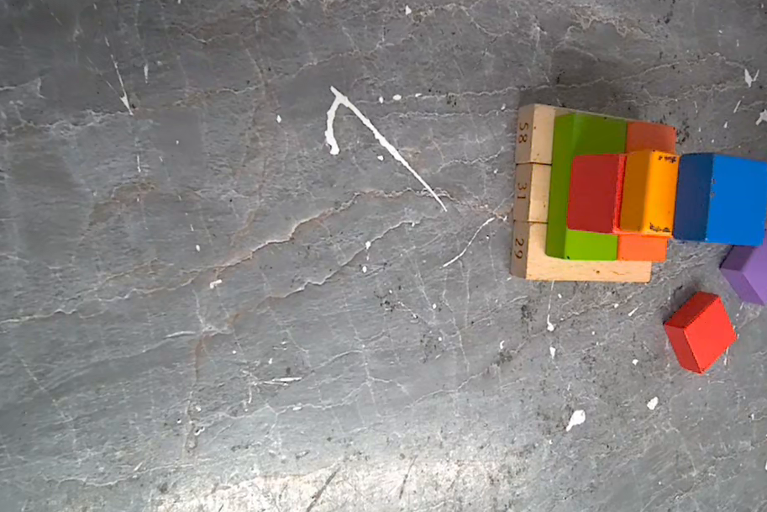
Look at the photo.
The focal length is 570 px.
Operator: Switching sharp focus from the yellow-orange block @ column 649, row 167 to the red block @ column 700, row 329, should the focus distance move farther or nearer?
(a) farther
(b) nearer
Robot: (a)
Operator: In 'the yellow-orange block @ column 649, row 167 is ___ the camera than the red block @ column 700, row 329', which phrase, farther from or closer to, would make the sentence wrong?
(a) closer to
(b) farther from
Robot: (b)
